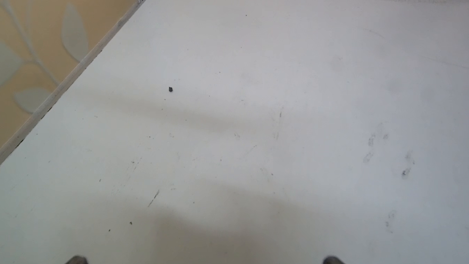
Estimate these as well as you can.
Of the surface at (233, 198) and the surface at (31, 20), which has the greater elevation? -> The surface at (31, 20).
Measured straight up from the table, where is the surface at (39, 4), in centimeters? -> 4.5 cm.
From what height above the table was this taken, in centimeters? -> 16.1 cm.
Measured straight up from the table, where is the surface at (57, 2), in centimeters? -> 3.6 cm.
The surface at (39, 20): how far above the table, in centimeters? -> 3.3 cm.
